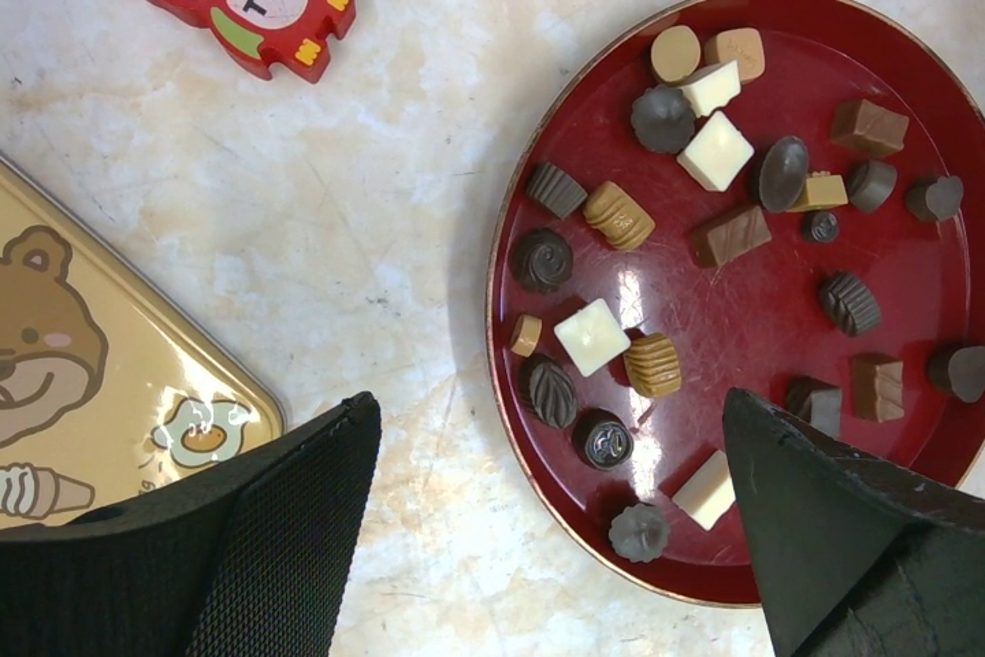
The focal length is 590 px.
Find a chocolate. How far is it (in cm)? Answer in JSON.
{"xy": [543, 256], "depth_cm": 26.0}
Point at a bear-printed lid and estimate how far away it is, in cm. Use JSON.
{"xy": [112, 403], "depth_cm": 22.8}
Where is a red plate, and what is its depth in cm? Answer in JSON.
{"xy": [736, 314], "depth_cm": 30.6}
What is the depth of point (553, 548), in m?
0.296
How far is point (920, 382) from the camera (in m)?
0.344
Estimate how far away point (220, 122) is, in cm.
24.0
